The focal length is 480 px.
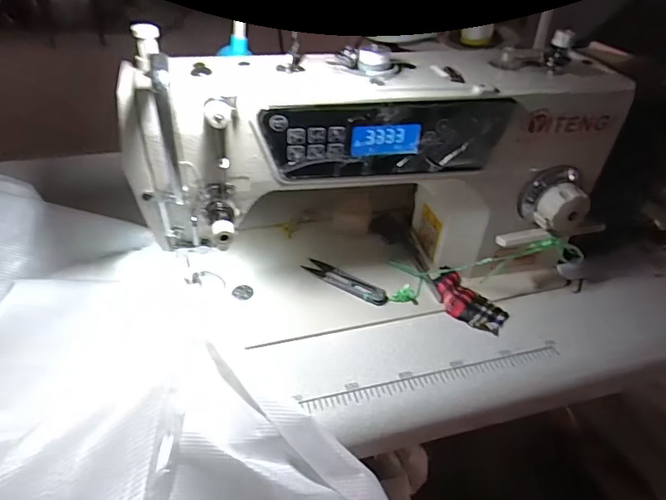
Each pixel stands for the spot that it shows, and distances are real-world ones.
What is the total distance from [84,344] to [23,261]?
0.468ft

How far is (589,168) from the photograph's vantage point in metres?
0.448

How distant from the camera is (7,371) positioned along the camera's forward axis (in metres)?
0.312

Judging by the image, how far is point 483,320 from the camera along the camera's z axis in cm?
46.0

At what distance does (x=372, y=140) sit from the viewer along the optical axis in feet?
1.252

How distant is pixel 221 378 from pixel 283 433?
0.254ft

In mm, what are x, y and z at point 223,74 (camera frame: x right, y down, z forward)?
(-81, -130, 355)

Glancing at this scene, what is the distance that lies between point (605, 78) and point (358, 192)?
274mm

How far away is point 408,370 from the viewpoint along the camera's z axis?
1.380ft

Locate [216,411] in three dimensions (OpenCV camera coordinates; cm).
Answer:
(-8.9, 12.3, 36.3)

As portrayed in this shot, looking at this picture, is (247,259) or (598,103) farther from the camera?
(247,259)

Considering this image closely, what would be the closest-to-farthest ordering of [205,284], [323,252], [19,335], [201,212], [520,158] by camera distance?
1. [19,335]
2. [201,212]
3. [520,158]
4. [205,284]
5. [323,252]

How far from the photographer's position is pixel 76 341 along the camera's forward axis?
34.8cm

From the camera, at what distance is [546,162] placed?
0.438 meters

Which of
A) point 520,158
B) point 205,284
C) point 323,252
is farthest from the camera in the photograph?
point 323,252

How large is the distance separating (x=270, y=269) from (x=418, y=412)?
0.692 ft

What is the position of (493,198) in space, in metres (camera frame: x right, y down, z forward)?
(0.153, -0.049, 0.455)

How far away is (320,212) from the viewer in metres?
0.565

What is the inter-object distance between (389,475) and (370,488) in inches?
7.99

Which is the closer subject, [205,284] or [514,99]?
[514,99]

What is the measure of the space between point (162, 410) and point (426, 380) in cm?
21.5

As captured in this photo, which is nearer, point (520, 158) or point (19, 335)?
point (19, 335)

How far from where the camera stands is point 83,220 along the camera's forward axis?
46.6 centimetres
